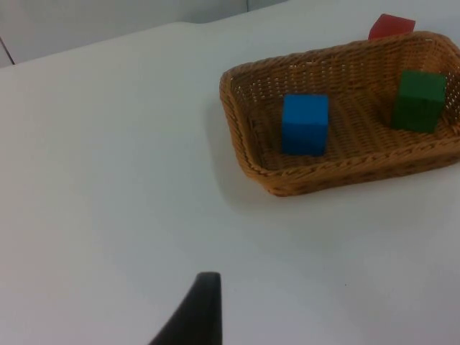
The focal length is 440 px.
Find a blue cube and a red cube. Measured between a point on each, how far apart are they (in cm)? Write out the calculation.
Blue cube: at (305, 118), depth ≈ 48.3 cm
Red cube: at (389, 25), depth ≈ 60.7 cm
Offset across the image ≈ 19.6 cm
Depth offset = 60.7 - 48.3 = 12.4 cm
Total distance = sqrt(offset across the image^2 + depth offset^2) = sqrt(19.6^2 + 12.4^2) = 23.2 cm
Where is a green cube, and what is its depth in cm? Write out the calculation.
Position in the image: (420, 98)
Edges: (414, 131), (424, 72)
Size in the image = sqrt((424 - 414)^2 + (131 - 72)^2) = 60 px
Physical size ≈ 6.7 cm
Depth = focal length * physical size / size in the image = 440 * 6.7 / 60 = 49.1 cm
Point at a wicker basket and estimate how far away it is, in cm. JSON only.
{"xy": [358, 73], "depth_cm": 57.3}
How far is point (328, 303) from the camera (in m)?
0.411
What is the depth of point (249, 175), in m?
0.440
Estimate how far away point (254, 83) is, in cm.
55.9
